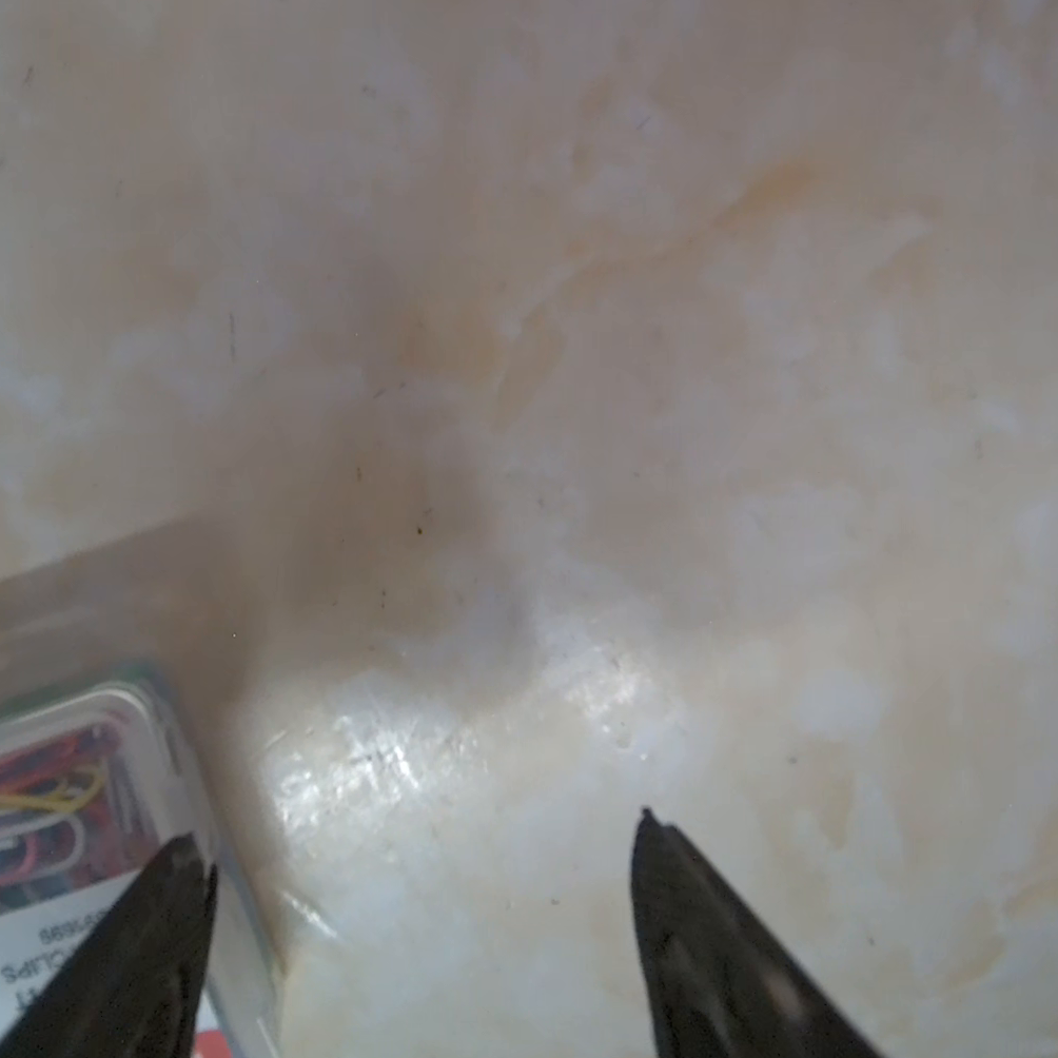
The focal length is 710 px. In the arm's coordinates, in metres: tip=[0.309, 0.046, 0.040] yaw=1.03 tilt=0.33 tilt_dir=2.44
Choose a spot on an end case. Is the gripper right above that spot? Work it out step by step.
End case: at (2, 812)
Where the gripper would land: (419, 757)
Offset right in the picture ~ -0.059 m
Offset up in the picture ~ 0.005 m (measured parallel to the ground, though from here the point appears below the landing spot)
Picture right, in the arm's axes = (cos(yaw), sin(yaw)) = (cos(1.03), sin(1.03)) = (0.515, 0.857)
Picture up, in the arm's axes = (-sin(yaw), cos(yaw)) = (-0.857, 0.515)
Move = offset right * picture right + offset up * picture up = -0.059 * (0.515, 0.857) + 0.005 * (-0.857, 0.515) = (-0.035, -0.048) m
New position = tip + move = (0.309, 0.046) + (-0.035, -0.048) = (0.274, -0.002) m
Length of the move = sqrt((-0.035)**2 + (-0.048)**2) = 0.059 m
Lined up (within 0.02 m)? 0.059 >= 0.02, so no
